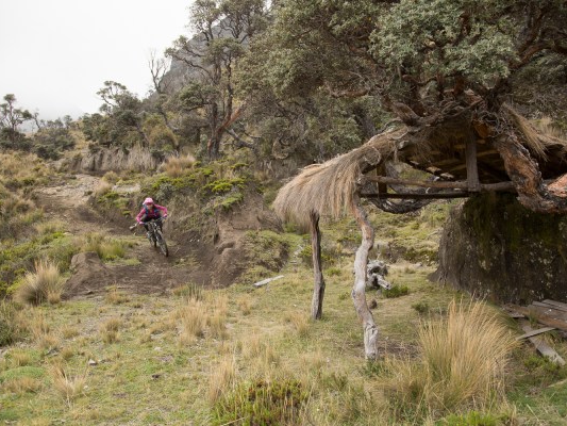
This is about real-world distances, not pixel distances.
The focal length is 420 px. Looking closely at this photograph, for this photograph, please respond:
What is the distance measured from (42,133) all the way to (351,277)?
43.8m

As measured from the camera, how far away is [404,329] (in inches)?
282

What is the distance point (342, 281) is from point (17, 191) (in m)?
19.3

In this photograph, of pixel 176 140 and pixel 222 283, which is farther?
pixel 176 140

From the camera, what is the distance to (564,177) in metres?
6.01

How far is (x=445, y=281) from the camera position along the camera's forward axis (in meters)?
9.79

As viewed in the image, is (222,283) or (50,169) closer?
(222,283)

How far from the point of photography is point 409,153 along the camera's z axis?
7.02 meters

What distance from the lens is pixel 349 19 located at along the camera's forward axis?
5421 mm

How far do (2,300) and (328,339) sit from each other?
738 centimetres

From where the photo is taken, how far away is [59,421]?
14.4ft

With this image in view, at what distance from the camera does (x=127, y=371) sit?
225 inches

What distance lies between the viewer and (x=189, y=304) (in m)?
8.89

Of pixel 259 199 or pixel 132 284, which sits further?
pixel 259 199

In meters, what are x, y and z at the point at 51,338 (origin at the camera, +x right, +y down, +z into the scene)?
(-3.81, 2.05, 6.86)

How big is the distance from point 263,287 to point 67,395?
6.41 metres

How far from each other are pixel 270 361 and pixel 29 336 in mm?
4602

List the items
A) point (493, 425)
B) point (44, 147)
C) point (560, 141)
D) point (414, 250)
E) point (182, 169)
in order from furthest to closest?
point (44, 147)
point (182, 169)
point (414, 250)
point (560, 141)
point (493, 425)

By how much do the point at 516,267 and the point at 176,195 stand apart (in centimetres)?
1300

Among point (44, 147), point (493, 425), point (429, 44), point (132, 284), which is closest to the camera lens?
point (493, 425)

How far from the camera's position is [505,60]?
4.74 m

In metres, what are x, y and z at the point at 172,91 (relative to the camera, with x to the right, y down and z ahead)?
(-11.06, -12.17, 41.87)

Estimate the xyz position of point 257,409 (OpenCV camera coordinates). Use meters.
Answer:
(-0.23, 1.79, 3.83)
